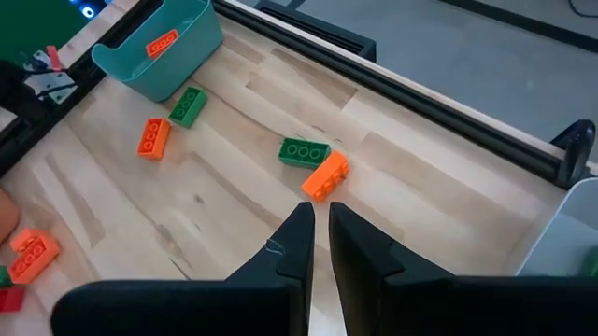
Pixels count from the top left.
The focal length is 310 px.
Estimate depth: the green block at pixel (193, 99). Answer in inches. 19.2 inches
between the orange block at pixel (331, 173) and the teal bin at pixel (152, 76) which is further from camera The teal bin
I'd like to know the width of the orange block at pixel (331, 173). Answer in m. 0.033 meters
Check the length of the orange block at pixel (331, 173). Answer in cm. 6.3 centimeters
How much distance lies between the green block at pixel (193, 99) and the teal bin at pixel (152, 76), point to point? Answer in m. 0.070 meters
